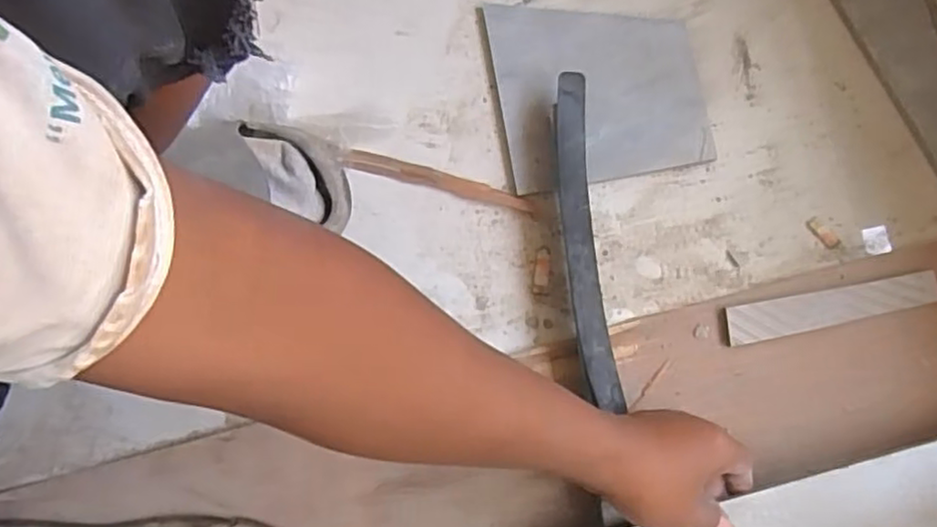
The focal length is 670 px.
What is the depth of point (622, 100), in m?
0.515
